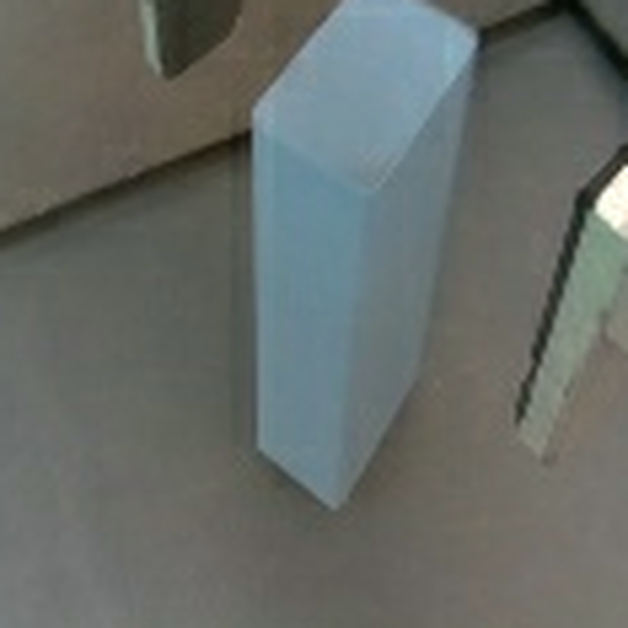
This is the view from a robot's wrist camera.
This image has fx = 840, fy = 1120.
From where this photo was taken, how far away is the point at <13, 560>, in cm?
23.9 centimeters
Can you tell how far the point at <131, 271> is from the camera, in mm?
293 millimeters
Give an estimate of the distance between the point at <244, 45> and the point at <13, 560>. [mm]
161 millimeters
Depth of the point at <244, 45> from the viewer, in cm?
31.5 centimeters
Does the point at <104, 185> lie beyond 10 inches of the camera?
yes
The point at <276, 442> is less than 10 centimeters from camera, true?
no
